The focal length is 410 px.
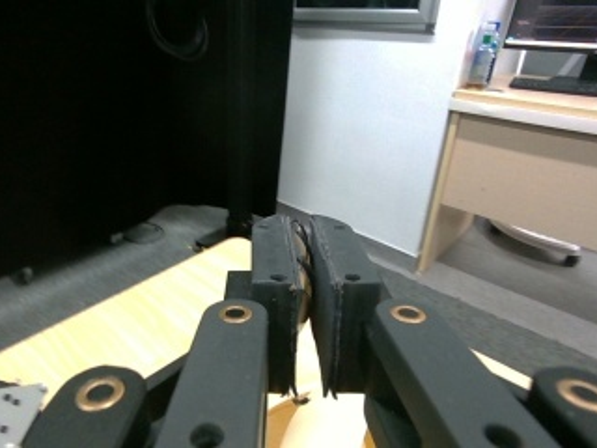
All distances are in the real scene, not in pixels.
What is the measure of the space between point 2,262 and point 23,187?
0.288 meters

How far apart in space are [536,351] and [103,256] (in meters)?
1.649

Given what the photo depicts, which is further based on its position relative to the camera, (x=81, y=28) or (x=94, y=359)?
(x=81, y=28)

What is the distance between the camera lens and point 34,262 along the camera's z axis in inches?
56.64

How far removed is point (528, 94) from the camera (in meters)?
1.383

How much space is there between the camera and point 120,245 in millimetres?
1760

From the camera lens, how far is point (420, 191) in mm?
1600

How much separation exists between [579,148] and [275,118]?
0.963 m

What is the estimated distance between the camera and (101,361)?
1.518 ft

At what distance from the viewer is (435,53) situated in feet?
4.557

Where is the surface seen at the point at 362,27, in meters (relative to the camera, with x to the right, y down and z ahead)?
(0.233, -0.721, 1.503)

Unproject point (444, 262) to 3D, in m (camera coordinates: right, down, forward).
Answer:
(0.629, 0.165, 1.812)

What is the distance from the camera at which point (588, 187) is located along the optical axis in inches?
50.04

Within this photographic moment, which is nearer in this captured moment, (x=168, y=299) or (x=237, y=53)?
(x=168, y=299)

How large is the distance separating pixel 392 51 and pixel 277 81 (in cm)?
42.5

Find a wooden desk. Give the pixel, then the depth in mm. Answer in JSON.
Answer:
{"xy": [562, 157], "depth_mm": 1285}

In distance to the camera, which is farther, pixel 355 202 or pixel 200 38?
pixel 355 202

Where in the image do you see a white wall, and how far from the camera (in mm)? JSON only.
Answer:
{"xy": [355, 122], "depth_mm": 1658}

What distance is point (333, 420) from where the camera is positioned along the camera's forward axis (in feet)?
1.362
